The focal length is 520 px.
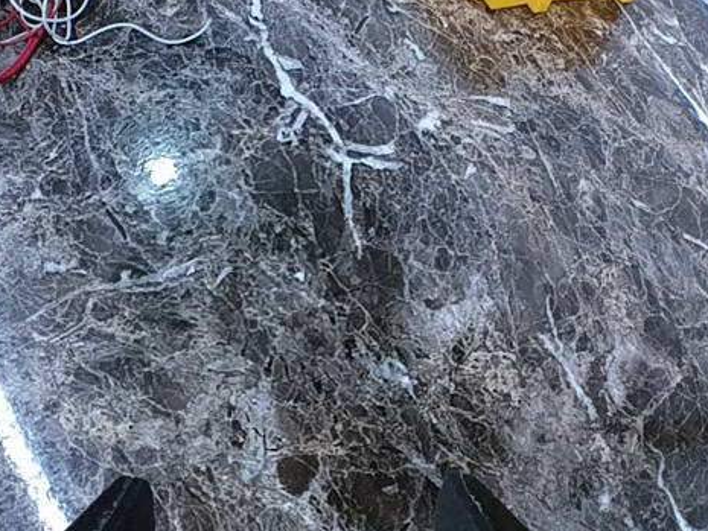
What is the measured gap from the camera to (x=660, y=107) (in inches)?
11.14

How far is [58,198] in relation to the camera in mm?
204

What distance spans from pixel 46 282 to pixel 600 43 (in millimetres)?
340

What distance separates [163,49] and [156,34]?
0.50 inches

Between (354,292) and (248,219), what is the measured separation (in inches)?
2.11

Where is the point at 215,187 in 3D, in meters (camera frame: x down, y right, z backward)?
(-0.033, -0.060, -0.217)

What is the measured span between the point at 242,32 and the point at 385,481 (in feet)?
0.73

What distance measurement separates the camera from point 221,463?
185 millimetres

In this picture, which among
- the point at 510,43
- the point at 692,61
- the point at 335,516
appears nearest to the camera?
the point at 335,516

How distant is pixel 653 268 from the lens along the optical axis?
0.24m

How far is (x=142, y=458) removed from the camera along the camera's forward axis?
0.18m

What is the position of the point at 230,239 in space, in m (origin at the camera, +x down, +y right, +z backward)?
(-0.011, -0.051, -0.212)

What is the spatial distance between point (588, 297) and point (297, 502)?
0.16 meters

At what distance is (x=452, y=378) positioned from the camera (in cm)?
21.0

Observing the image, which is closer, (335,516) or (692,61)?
(335,516)

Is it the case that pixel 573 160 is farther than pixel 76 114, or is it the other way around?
pixel 573 160

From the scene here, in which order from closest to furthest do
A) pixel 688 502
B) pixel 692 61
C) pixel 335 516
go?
pixel 335 516, pixel 688 502, pixel 692 61

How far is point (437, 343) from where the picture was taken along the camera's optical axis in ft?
0.70

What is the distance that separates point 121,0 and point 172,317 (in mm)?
182

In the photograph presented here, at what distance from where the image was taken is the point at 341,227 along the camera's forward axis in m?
0.22

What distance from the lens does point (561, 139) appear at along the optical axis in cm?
25.8

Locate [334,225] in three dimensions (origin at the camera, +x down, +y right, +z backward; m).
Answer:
(-0.017, -0.008, -0.221)

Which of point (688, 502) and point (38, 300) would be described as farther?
point (688, 502)
